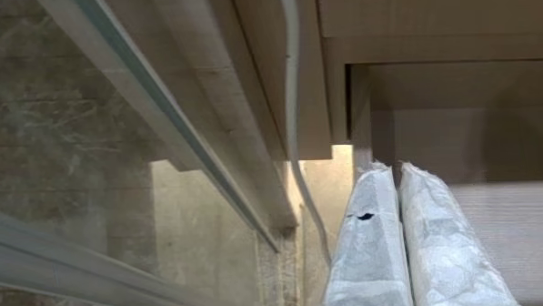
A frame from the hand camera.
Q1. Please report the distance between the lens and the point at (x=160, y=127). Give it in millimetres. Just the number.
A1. 369

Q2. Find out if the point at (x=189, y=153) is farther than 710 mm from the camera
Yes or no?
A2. No.

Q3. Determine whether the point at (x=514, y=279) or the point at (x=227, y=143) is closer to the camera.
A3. point at (x=227, y=143)

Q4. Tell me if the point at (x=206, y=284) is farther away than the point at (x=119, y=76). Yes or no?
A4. Yes.

